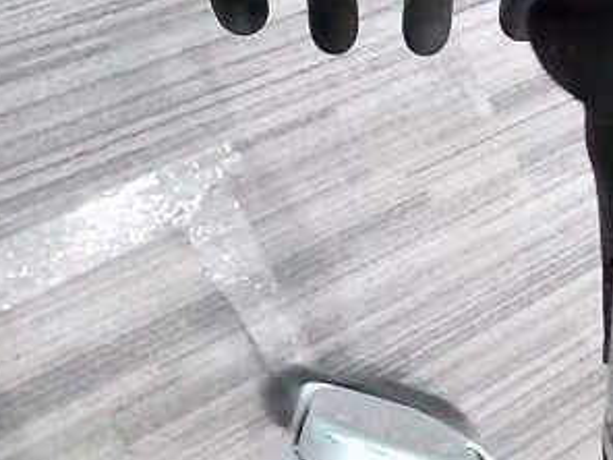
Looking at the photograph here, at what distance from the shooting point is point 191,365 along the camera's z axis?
545 millimetres

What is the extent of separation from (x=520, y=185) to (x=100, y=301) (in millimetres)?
386

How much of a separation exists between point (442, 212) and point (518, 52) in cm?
18.1

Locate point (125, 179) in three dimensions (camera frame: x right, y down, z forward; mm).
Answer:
(-146, -43, 543)

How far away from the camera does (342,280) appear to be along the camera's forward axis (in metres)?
0.558

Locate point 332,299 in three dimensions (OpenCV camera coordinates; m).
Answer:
(0.024, 0.061, 0.556)

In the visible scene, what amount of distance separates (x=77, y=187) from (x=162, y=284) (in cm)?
10.4

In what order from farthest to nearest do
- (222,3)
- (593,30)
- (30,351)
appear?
(30,351), (222,3), (593,30)

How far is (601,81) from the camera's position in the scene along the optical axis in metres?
0.058

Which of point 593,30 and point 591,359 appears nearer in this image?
point 593,30

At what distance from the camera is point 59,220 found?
538 millimetres

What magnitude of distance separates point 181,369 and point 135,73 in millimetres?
250

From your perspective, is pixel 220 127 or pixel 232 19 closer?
pixel 232 19

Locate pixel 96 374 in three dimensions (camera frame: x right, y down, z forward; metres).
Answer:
(-0.164, 0.114, 0.539)

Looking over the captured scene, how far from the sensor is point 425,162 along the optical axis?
1.876ft

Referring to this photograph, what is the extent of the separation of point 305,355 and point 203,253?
12.3cm

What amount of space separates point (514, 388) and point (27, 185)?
0.455 meters

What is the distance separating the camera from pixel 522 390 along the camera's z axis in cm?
57.6

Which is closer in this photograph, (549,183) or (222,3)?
(222,3)

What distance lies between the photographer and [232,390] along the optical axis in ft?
1.795

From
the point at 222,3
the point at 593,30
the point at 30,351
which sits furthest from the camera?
the point at 30,351

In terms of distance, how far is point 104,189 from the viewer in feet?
1.776

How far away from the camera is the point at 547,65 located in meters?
0.066
